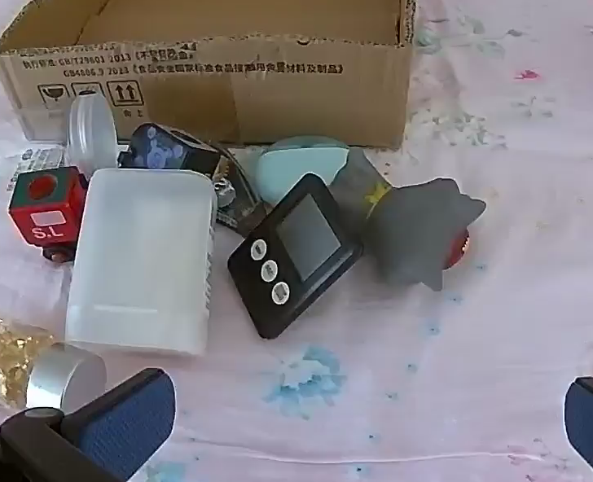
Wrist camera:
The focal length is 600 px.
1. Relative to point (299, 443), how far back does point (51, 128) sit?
The additional distance from the camera to point (51, 128), beyond point (299, 443), is 109 mm.
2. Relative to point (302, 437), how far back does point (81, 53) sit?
The additional distance from the camera to point (81, 53), beyond point (302, 437), is 57 mm.
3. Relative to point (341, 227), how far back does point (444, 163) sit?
The additional distance from the camera to point (444, 163), beyond point (341, 227), is 83 mm.
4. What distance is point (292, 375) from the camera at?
Point (292, 375) has a depth from the camera of 280 mm.
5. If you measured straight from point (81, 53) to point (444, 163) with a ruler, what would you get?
The segment joining point (81, 53) and point (444, 163) has a length of 223 mm.
